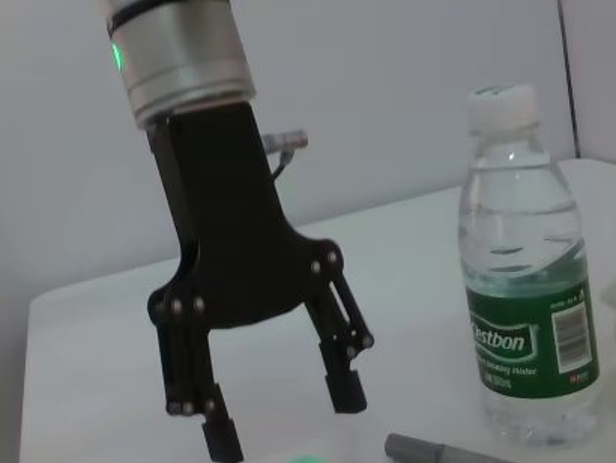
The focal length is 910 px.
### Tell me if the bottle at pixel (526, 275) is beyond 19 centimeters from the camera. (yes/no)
Yes.

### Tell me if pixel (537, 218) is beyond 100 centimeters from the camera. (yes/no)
No.

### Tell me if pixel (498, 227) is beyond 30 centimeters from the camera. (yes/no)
Yes.

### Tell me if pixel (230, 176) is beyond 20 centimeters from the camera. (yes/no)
Yes.

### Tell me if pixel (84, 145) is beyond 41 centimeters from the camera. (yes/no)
Yes.

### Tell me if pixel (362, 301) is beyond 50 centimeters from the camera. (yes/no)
Yes.

